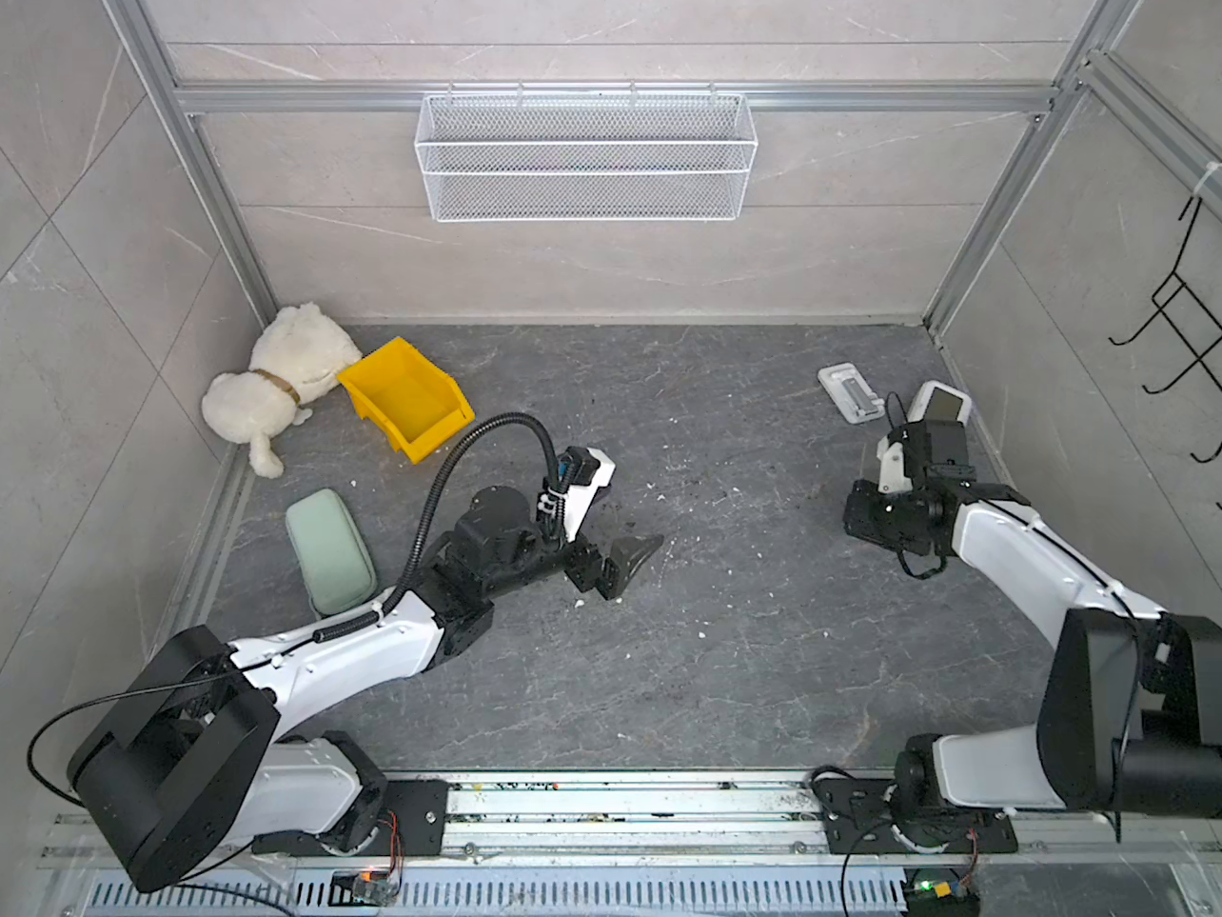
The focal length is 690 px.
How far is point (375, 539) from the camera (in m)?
0.972
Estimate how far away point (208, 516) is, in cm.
105.2
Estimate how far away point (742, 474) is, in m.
1.036
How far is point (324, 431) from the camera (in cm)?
109.1
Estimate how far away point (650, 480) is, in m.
1.028
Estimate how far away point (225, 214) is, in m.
1.060
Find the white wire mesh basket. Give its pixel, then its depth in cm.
(489, 165), 90.5 cm
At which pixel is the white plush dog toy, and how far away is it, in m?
(298, 352), 1.073 m
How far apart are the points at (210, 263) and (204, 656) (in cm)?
78.9
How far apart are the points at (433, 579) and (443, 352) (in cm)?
59.8
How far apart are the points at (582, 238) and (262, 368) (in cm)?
54.2
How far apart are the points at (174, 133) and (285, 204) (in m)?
0.177
